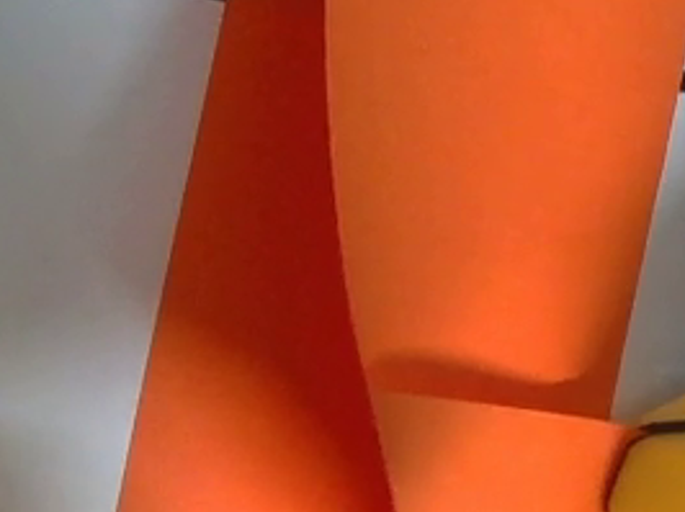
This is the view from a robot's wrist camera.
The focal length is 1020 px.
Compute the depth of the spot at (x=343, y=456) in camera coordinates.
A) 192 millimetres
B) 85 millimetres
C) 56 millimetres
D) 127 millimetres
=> D) 127 millimetres
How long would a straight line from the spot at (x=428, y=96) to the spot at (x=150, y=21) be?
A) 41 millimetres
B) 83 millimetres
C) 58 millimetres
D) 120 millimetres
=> A) 41 millimetres
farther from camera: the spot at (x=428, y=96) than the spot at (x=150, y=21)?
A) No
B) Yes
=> B) Yes
